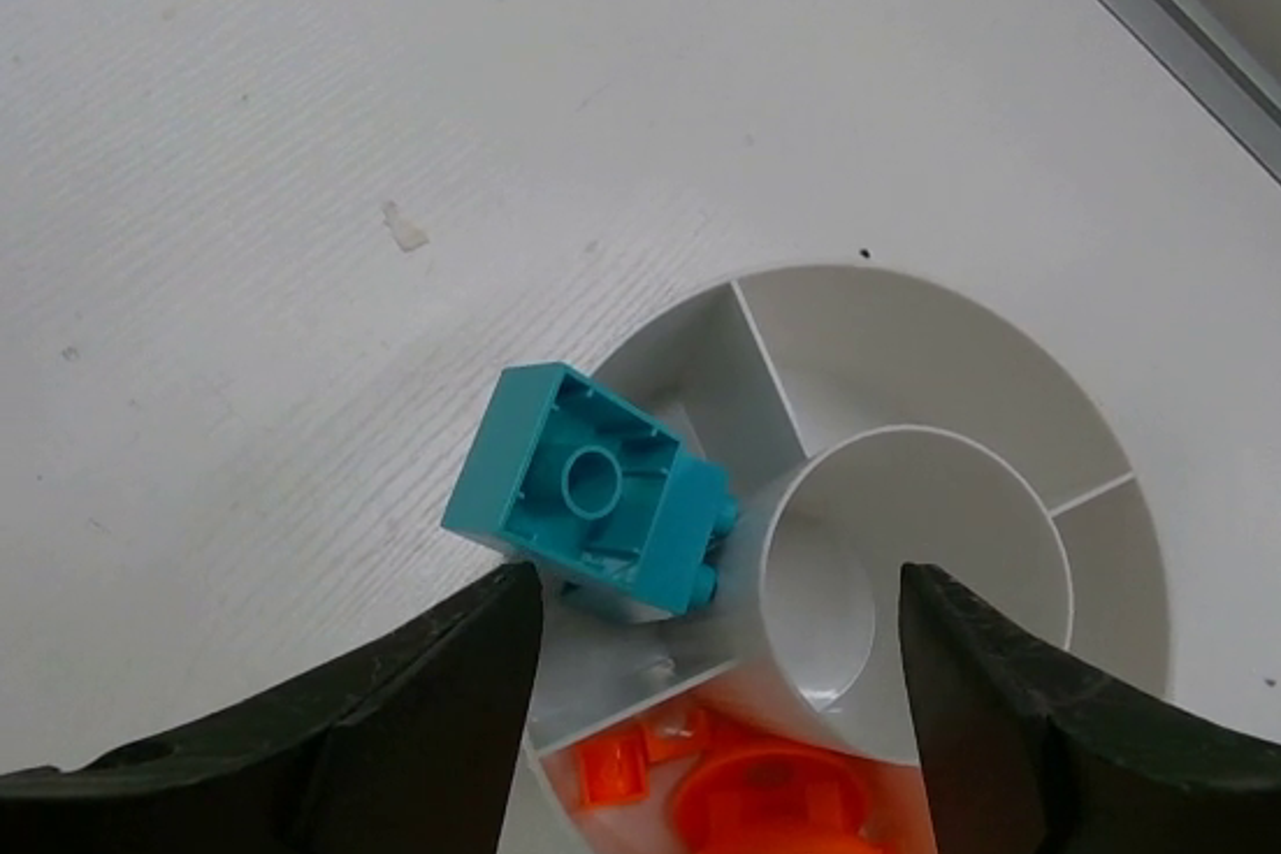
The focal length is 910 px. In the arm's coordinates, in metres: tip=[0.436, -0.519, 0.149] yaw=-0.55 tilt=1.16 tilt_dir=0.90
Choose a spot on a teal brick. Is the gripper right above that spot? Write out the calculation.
Teal brick: pixel (592, 490)
Spot straight below the gripper: (681, 602)
Error right in the picture ≈ -0.018 m
Error up in the picture ≈ 0.018 m
Picture right, in the arm's axes = (cos(yaw), sin(yaw)) = (cos(-0.55), sin(-0.55)) = (0.853, -0.523)
Picture up, in the arm's axes = (-sin(yaw), cos(yaw)) = (0.523, 0.853)
Move = error right × picture right + error up × picture up = -0.018 × (0.853, -0.523) + 0.018 × (0.523, 0.853) = (-0.006, 0.025) m
New position = tip + move = (0.436, -0.519) + (-0.006, 0.025) = (0.430, -0.494) m
Length of the move = √((-0.006)² + 0.025²) = 0.026 m
Lined up (within 0.02 m)? 0.026 ≥ 0.02, so no
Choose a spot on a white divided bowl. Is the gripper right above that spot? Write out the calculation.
White divided bowl: pixel (929, 344)
Spot straight below the gripper: (681, 602)
Error right in the picture ≈ 0.063 m
Error up in the picture ≈ 0.064 m
Picture right, in the arm's axes = (cos(yaw), sin(yaw)) = (cos(-0.55), sin(-0.55)) = (0.853, -0.523)
Picture up, in the arm's axes = (-sin(yaw), cos(yaw)) = (0.523, 0.853)
Move = error right × picture right + error up × picture up = 0.063 × (0.853, -0.523) + 0.064 × (0.523, 0.853) = (0.087, 0.022) m
New position = tip + move = (0.436, -0.519) + (0.087, 0.022) = (0.523, -0.497) m
Length of the move = √(0.087² + 0.022²) = 0.090 m
Lined up (within 0.02 m)? 0.090 ≥ 0.02, so no
